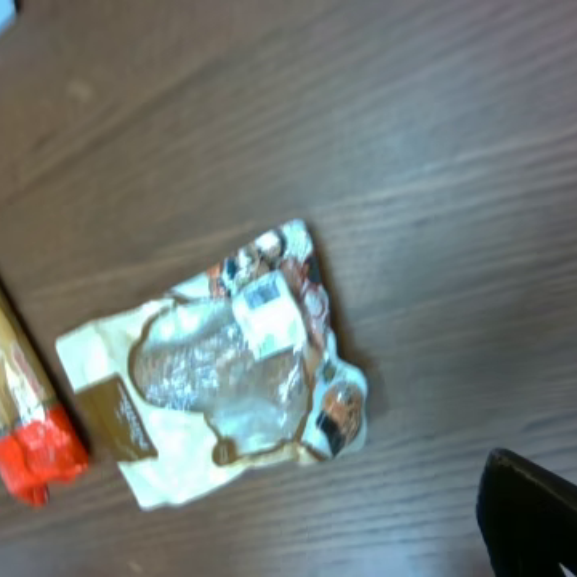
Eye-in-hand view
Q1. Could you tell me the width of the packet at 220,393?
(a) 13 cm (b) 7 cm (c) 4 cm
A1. (a) 13 cm

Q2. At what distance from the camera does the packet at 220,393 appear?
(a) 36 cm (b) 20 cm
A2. (a) 36 cm

